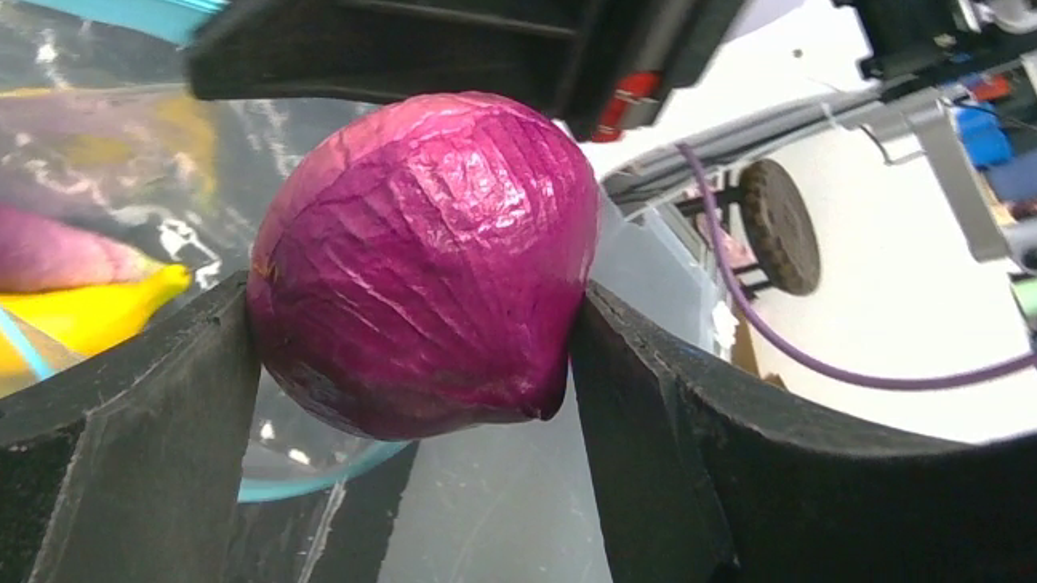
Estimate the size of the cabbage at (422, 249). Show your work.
Real size ≈ 6.1 cm
Opposite edges: (384, 438), (454, 95)
Size in the image = √((454 − 384)² + (438 − 95)²) = 350 px
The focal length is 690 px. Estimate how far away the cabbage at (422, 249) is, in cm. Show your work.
Distance = focal length × real size ÷ size in the image = 690 × 6.1 ÷ 350 = 12.0 cm
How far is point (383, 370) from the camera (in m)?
0.112
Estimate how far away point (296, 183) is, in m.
0.121
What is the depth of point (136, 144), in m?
0.417
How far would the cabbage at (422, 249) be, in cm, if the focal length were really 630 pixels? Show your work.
Distance = focal length × real size ÷ size in the image = 630 × 6.1 ÷ 350 = 11.0 cm
